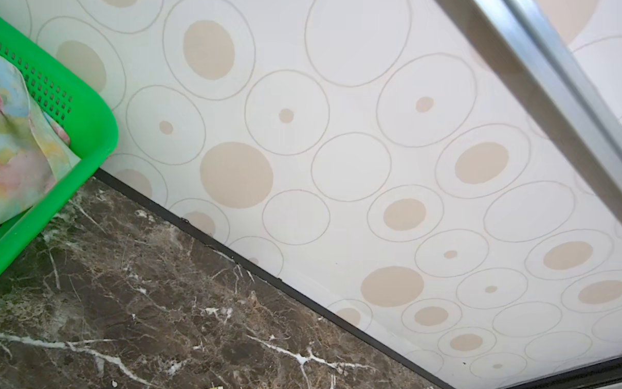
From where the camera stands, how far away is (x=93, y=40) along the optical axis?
382 millimetres

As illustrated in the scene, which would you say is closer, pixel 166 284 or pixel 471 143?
pixel 166 284

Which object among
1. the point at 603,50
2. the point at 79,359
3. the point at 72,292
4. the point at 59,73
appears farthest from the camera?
the point at 603,50

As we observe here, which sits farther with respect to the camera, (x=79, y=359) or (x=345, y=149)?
(x=345, y=149)

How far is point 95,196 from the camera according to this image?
415 millimetres

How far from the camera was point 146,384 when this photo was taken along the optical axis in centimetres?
32.7

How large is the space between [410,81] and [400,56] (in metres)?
0.03

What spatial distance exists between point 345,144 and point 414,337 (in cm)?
44.4

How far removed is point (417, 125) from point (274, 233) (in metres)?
0.25

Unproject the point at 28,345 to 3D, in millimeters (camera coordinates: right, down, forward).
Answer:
(-262, 129, 273)

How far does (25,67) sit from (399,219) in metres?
0.50

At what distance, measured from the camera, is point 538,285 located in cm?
60.7

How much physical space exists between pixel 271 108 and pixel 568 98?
0.30 metres

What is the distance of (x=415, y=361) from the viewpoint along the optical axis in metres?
0.74

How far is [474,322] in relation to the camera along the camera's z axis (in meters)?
0.68

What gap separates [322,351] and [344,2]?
0.45 m

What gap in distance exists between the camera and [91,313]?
0.33 m

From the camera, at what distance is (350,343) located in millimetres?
605

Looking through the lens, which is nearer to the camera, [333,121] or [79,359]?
[79,359]

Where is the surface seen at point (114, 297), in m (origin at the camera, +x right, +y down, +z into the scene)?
(-0.223, 0.109, 0.356)

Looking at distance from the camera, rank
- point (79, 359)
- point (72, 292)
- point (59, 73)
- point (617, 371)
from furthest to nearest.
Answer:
1. point (617, 371)
2. point (59, 73)
3. point (72, 292)
4. point (79, 359)

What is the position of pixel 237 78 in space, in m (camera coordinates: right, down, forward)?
(-0.089, -0.124, 0.413)

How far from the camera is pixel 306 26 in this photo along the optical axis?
384mm
